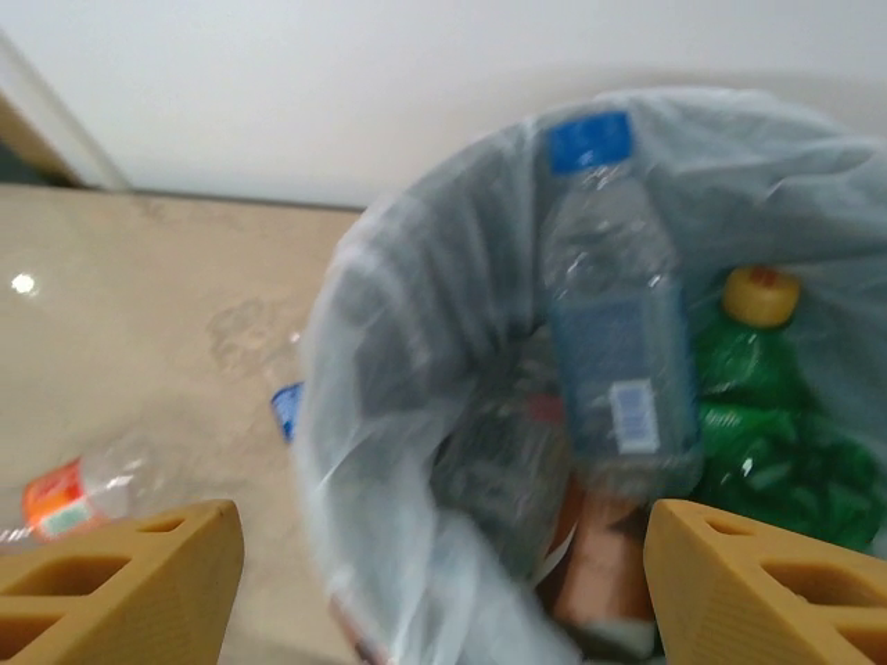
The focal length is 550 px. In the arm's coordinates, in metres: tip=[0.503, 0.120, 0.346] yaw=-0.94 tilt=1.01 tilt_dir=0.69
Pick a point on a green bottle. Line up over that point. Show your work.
Green bottle: pixel (756, 444)
Where the gripper would land: (465, 574)
Offset right in the image ≈ 0.124 m
Offset up in the image ≈ 0.061 m
Image right, in the arm's axes = (cos(yaw), sin(yaw)) = (cos(-0.94), sin(-0.94)) = (0.590, -0.808)
Image up, in the arm's axes = (-sin(yaw), cos(yaw)) = (0.808, 0.590)
Move = offset right × image right + offset up × image up = 0.124 × (0.590, -0.808) + 0.061 × (0.808, 0.590) = (0.122, -0.064) m
New position = tip + move = (0.503, 0.120) + (0.122, -0.064) = (0.625, 0.056) m
Distance to move = √(0.122² + (-0.064)²) = 0.138 m
Lined up before moving (within 0.02 m)? 0.138 ≥ 0.02, so no
